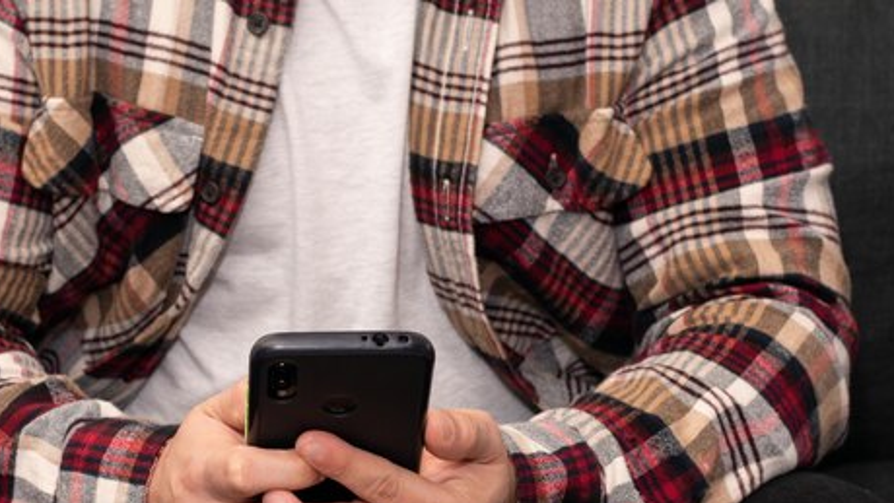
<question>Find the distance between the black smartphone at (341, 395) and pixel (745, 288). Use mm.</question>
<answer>296</answer>
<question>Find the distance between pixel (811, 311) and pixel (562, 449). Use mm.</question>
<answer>168</answer>
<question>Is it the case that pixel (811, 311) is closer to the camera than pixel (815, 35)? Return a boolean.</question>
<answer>True</answer>
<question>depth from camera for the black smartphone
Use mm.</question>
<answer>908</answer>
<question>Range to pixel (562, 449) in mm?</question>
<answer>1018</answer>
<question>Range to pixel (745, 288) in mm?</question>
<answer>1110</answer>
